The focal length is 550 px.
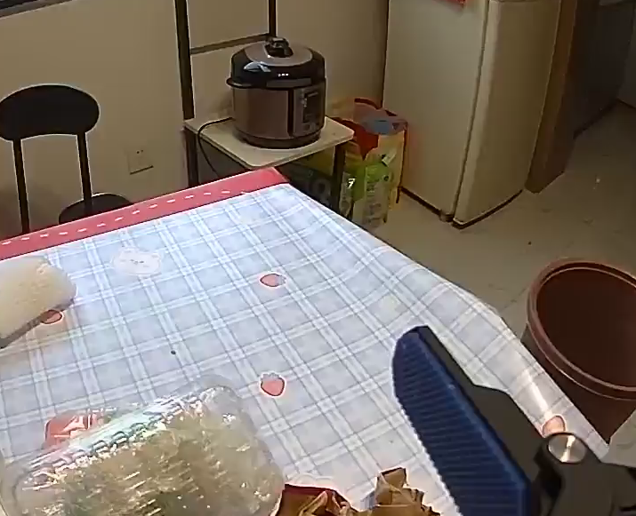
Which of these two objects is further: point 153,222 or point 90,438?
point 153,222

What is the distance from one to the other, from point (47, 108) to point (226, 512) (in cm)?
101.1

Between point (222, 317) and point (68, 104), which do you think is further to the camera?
point (68, 104)

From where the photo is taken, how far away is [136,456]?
31.8 cm

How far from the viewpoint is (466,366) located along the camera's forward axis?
0.561m

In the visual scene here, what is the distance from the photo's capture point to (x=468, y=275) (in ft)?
6.025

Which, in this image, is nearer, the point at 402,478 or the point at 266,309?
the point at 402,478

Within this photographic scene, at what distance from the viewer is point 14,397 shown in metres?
0.493

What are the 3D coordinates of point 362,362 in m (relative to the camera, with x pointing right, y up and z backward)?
(0.051, -0.112, -0.582)

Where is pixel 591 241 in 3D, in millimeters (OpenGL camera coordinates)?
(1119, 29, -2017)

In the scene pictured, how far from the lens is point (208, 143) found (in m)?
1.593

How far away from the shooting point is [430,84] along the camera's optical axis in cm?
185.5

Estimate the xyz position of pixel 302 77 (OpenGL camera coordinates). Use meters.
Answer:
(-0.030, 0.480, -1.420)

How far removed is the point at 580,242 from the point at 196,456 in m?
2.023

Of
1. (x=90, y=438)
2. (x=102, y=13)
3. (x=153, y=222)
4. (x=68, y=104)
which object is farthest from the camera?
(x=102, y=13)

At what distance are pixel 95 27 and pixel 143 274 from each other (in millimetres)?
1005

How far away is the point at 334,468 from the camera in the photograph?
0.481 meters

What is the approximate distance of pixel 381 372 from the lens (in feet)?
1.879

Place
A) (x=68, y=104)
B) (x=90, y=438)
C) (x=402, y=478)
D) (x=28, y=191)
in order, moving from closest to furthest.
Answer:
(x=90, y=438)
(x=402, y=478)
(x=68, y=104)
(x=28, y=191)

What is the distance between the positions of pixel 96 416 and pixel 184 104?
4.465 ft

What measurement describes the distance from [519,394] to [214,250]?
0.420 metres

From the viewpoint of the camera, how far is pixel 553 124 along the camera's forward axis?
2.055m

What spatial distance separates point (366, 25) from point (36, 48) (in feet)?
4.175
